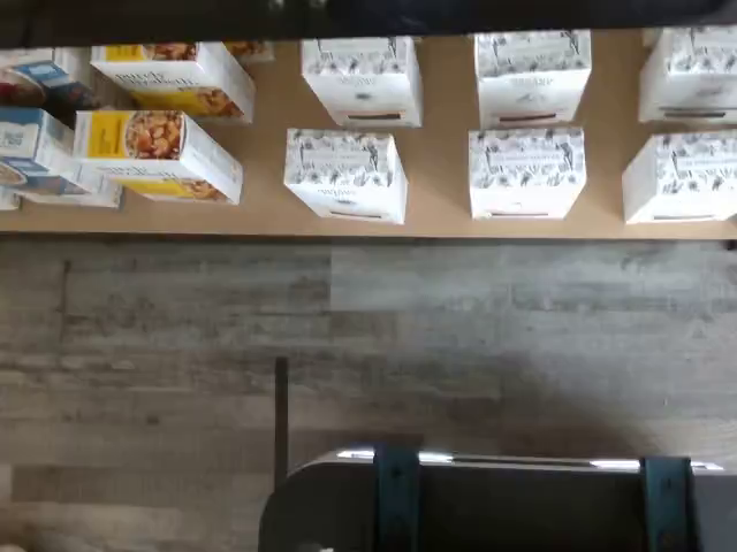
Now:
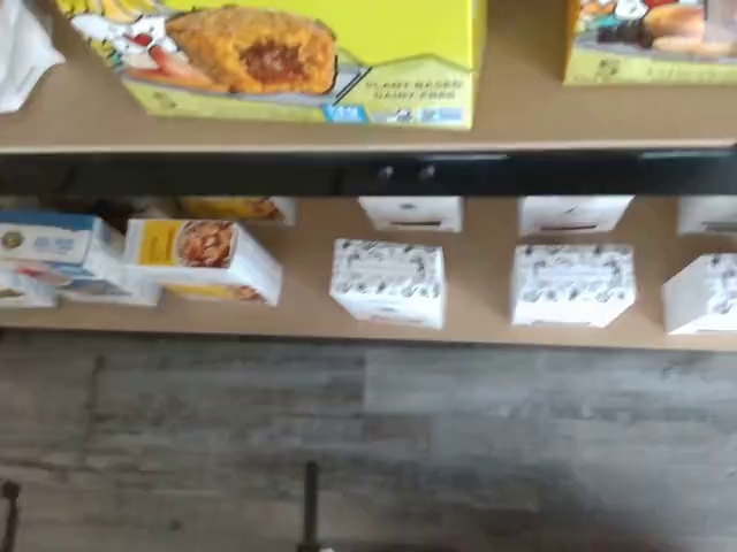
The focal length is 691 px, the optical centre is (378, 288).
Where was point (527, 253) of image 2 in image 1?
[479, 138]
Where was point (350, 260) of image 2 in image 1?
[303, 150]
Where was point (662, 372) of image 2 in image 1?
[622, 263]
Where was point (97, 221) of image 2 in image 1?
[45, 115]
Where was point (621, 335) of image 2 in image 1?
[581, 226]
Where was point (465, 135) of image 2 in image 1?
out of view
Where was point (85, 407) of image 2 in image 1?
[57, 310]
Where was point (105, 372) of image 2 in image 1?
[74, 275]
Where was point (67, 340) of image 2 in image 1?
[35, 245]
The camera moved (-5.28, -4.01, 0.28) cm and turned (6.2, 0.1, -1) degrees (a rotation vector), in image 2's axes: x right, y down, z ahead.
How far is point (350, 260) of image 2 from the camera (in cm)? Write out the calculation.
In image 1: (303, 150)
Lens distortion: small
Corrected for the turn = (303, 150) rotated by (-6.2, -0.1, 1) degrees = (305, 225)
Parallax in x = 305 - 350 = -45 px
Pixels from centre = 305 - 378 = -73 px
Depth = (focal length * move right - pixels from centre * move ahead) / parallax = (691 * (-5.28) - (-73) * 0.28) / (-45) = (-3648.48 - (-20.44)) / (-45) = -3628.04 / (-45) = 80.6 cm
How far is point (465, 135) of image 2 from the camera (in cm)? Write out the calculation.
In image 1: out of view, so can't triangulate
Estimated depth ~ 30.8 cm
